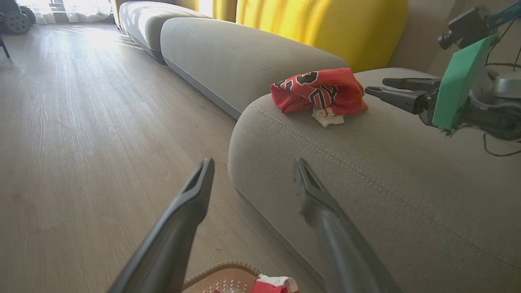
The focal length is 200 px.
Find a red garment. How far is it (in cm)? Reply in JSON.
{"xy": [328, 88], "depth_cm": 33.8}
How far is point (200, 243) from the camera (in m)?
0.51
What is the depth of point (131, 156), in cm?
72.5
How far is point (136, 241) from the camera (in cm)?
49.1
